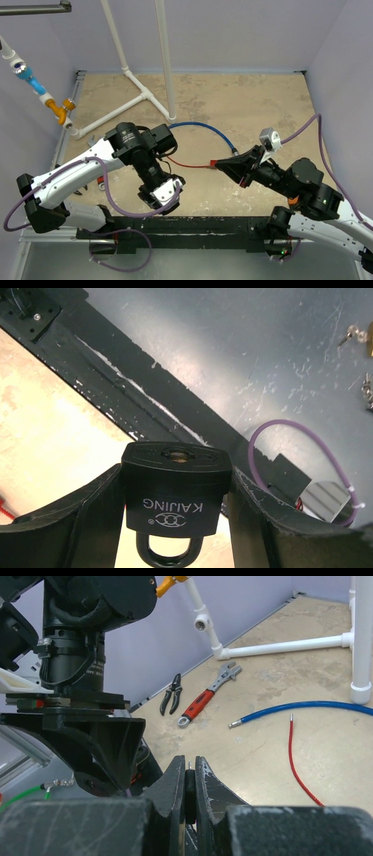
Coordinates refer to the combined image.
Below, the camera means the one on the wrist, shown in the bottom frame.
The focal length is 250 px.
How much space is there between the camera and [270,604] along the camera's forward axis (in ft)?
2.998

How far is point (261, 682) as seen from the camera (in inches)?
25.58

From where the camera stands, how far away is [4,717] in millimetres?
234

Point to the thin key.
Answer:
(190, 764)

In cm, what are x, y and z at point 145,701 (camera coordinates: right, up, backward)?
(-13.4, 4.7, -84.5)

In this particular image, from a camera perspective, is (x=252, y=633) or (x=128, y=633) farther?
(x=252, y=633)

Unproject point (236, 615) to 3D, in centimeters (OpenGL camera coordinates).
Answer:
(17.3, 34.8, -87.4)

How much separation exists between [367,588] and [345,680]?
25.1 centimetres

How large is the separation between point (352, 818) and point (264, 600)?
3.265 feet

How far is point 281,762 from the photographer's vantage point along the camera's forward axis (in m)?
0.479

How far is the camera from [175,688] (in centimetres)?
77.8

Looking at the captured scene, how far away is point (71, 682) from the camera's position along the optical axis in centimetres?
22.8

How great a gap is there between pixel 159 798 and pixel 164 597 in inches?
29.91

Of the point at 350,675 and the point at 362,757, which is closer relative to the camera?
the point at 362,757

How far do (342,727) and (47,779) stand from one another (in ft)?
2.501

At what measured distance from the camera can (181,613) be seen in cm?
78.6

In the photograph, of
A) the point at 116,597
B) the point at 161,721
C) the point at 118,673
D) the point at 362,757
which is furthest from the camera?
the point at 118,673

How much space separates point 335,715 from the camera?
498 millimetres
